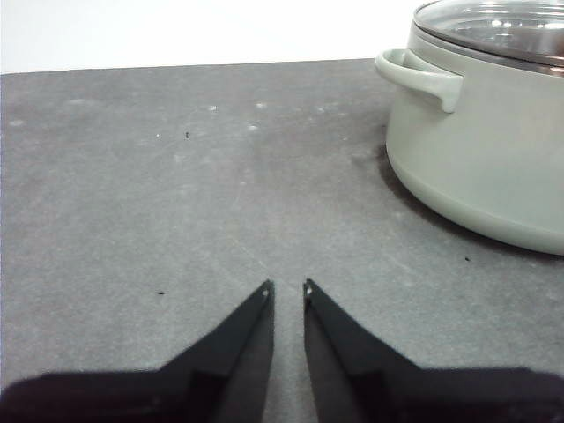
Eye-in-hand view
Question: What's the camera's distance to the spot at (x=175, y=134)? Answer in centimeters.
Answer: 46.2 centimeters

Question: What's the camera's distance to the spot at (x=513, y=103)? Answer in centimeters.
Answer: 23.6 centimeters

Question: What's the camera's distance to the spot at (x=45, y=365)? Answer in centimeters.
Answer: 22.1 centimeters

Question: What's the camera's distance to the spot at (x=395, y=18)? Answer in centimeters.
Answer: 71.1 centimeters

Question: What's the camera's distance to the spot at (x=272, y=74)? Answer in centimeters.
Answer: 65.1 centimeters

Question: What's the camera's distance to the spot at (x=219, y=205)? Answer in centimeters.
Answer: 34.7 centimeters

